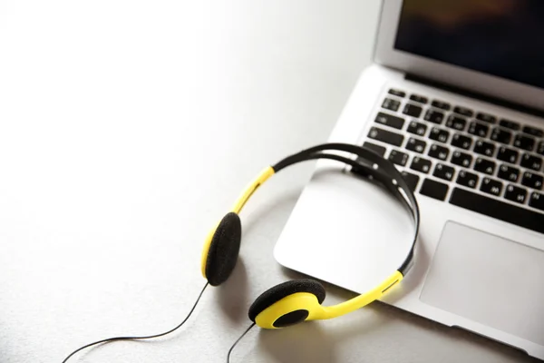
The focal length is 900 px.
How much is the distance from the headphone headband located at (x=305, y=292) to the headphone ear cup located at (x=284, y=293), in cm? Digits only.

1.5

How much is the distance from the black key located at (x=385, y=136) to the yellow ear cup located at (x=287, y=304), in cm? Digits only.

19.4

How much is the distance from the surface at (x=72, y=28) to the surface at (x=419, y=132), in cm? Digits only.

35.4

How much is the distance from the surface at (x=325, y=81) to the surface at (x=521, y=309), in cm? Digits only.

27.7

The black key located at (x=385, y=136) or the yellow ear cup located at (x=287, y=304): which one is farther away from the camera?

black key

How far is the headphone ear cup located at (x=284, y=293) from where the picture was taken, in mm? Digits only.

625

